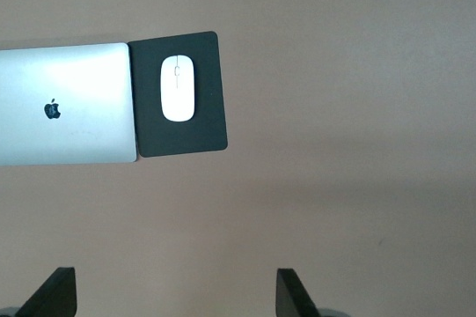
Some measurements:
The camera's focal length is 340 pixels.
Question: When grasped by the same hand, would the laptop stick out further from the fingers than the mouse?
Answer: Yes.

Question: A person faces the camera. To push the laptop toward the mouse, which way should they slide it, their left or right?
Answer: Left.

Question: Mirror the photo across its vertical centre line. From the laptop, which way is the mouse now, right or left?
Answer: Left.

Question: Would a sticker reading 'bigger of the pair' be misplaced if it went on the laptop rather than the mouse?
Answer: No.

